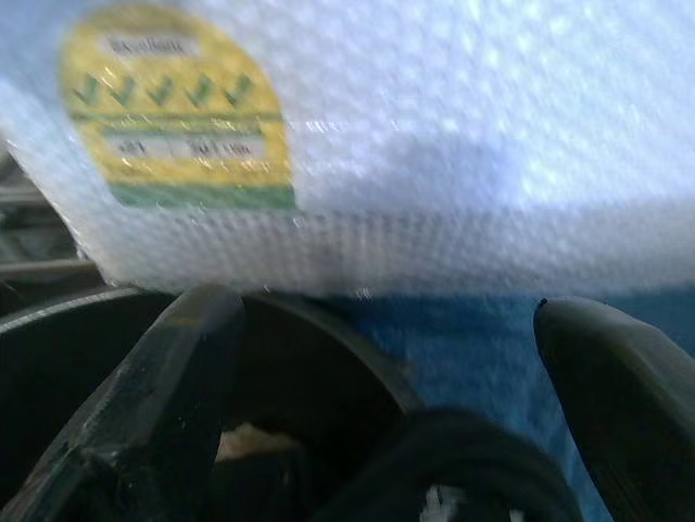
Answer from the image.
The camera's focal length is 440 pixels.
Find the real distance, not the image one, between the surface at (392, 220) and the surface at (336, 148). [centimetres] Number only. 4.7
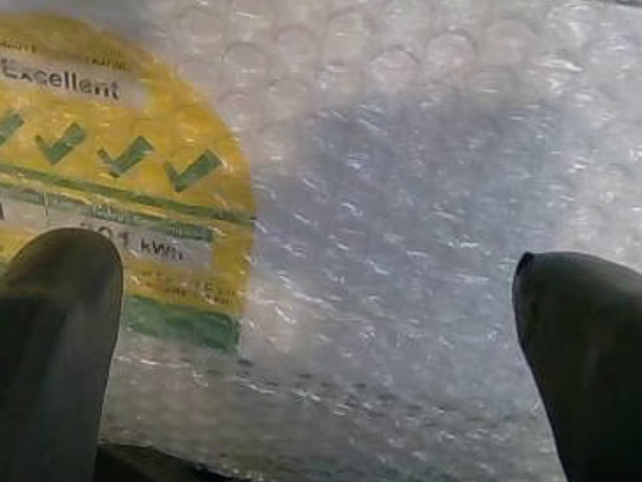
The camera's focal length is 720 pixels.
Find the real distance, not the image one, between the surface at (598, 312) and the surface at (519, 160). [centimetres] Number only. 6.7
